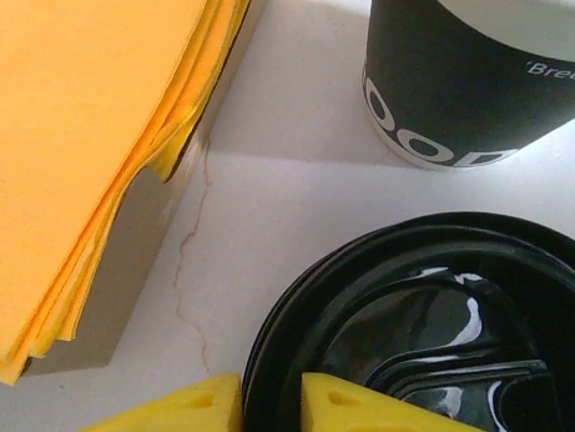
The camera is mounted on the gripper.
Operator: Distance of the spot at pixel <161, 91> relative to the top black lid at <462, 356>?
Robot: Around 102 millimetres.
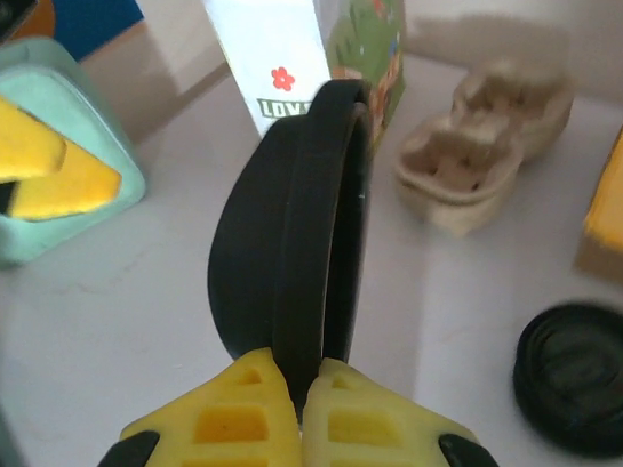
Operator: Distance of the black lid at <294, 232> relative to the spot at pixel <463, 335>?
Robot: Around 369 millimetres.
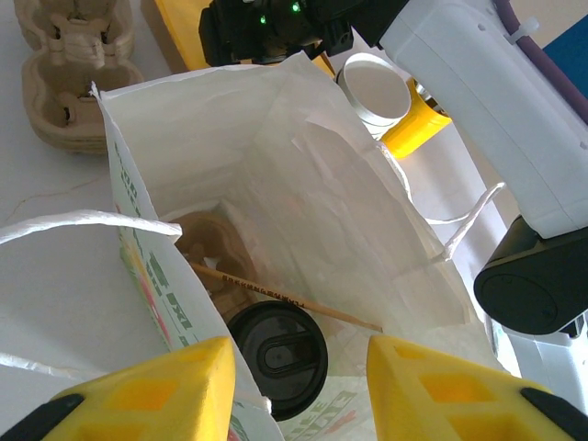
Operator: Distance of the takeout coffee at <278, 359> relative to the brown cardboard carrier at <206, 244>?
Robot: Around 169 millimetres.
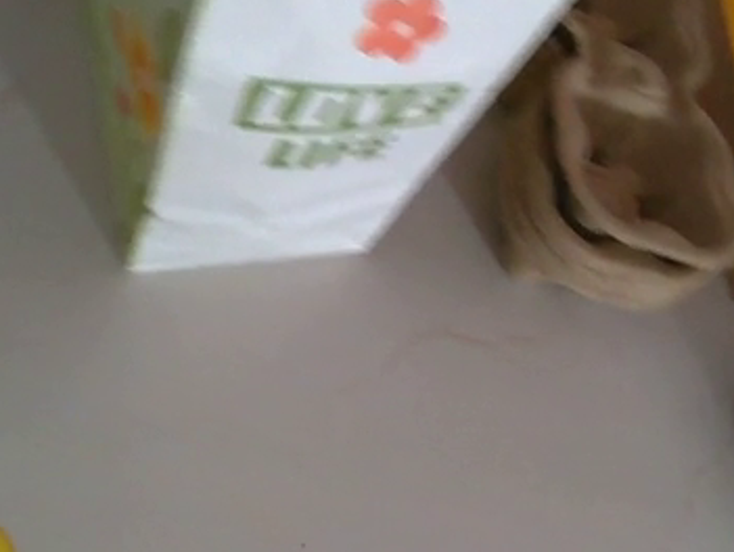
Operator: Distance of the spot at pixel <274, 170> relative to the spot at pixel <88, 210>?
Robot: Around 105 millimetres.
